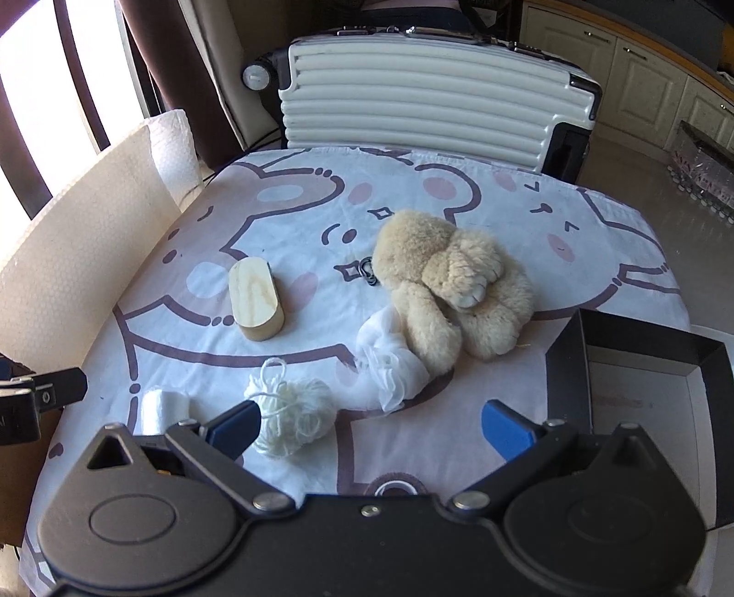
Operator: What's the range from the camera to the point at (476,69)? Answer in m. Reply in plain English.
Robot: It's roughly 0.355 meters from the lens.
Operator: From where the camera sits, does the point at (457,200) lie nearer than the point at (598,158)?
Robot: Yes.
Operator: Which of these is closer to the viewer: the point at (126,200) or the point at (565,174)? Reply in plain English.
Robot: The point at (126,200) is closer.
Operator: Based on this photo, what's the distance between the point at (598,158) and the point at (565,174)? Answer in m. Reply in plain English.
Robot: Around 0.712 meters, point to point.
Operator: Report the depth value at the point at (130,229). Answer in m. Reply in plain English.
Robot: Its depth is about 0.375 meters.
